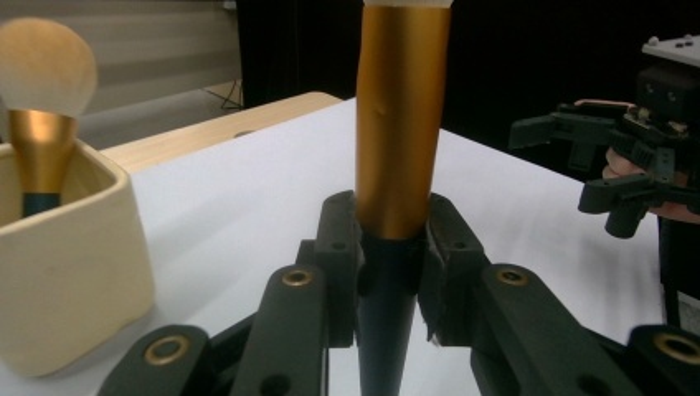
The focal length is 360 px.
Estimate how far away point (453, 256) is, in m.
0.07
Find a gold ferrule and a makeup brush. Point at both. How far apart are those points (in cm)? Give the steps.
Gold ferrule: pixel (405, 30), depth ≈ 6.6 cm
Makeup brush: pixel (47, 60), depth ≈ 18.9 cm
Offset in the image plane ≈ 17.6 cm
Depth offset = 18.9 − 6.6 = 12.3 cm
Straight-line distance = √(offset in the image plane² + depth offset²) = √(17.6² + 12.3²) = 21.5 cm
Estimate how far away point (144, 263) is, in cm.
22.3
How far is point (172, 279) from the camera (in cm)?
27.7
